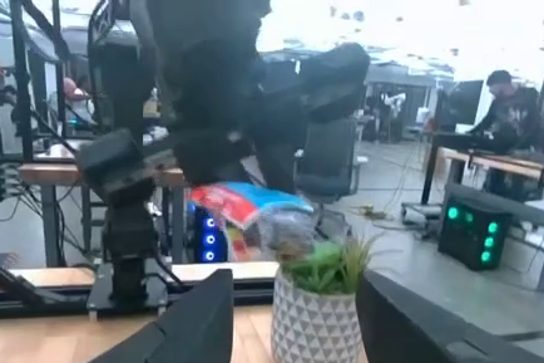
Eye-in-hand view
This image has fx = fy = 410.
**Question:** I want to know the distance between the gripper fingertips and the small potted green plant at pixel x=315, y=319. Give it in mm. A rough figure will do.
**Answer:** 410

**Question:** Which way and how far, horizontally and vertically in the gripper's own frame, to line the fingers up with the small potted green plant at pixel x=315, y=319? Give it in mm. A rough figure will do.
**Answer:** right by 53 / down by 233

